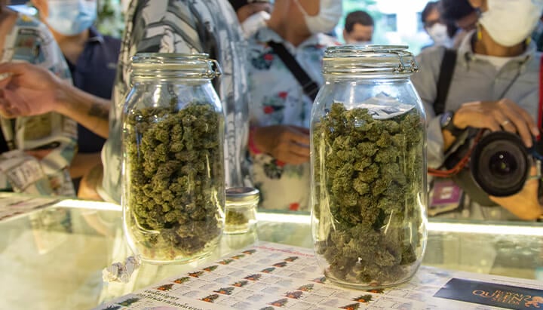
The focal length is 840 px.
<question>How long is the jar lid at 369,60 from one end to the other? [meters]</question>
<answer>around 0.095 metres</answer>
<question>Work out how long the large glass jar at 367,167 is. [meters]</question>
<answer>around 0.247 metres</answer>
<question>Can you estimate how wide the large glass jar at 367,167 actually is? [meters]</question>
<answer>around 0.113 metres</answer>
